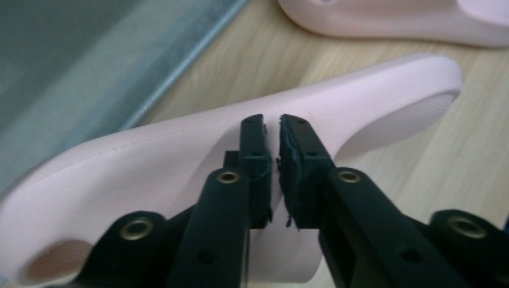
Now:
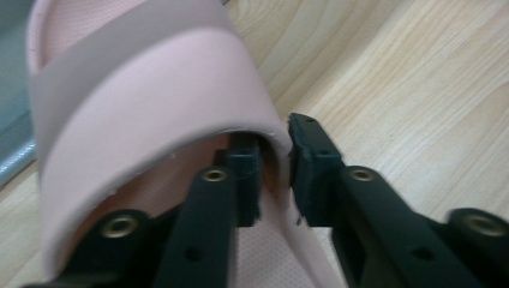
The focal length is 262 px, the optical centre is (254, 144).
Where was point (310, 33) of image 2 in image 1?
[248, 93]
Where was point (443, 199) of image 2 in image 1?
hidden
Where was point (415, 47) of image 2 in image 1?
hidden
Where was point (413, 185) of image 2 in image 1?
hidden
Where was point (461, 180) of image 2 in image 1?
hidden
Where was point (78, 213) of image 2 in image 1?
hidden
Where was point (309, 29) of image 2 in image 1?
[247, 90]
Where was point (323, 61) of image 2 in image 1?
hidden
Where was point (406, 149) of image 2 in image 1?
hidden
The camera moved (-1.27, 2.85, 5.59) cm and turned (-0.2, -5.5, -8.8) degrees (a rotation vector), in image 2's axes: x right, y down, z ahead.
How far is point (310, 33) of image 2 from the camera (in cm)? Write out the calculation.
Same point in image 1: (248, 93)
Lens distortion: small
Corrected for the turn = (248, 93) rotated by (0.2, 5.5, 8.8) degrees = (281, 93)
Parallax in y = 93 - 33 = 60 px
Pixels from centre = 93 - 144 = -51 px
Depth = (focal length * move down - pixels from centre * move ahead) / parallax = (262 * 2.85 - (-51) * 5.59) / 60 = (746.7 - (-285.09)) / 60 = 1031.79 / 60 = 17.2 cm
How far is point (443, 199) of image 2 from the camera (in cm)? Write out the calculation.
Same point in image 1: hidden, so can't triangulate
Estimated depth ~ 14.4 cm
